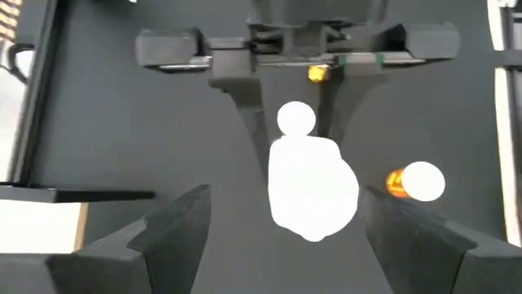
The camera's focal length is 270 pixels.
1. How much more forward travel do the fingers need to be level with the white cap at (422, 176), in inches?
Still 7.3 in.
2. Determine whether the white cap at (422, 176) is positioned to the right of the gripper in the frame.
yes
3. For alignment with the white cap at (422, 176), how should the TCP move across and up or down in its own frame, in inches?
You'd move 7.0 in right and 3.2 in down.
